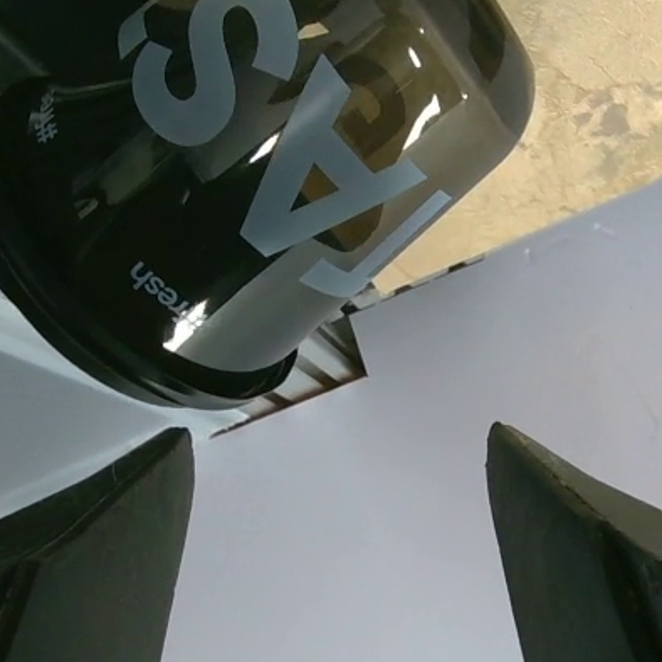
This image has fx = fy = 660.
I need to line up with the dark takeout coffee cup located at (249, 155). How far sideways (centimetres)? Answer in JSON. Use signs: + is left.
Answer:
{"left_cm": 1.5}
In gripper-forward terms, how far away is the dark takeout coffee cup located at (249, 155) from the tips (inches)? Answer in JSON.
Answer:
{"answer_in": 0.6}
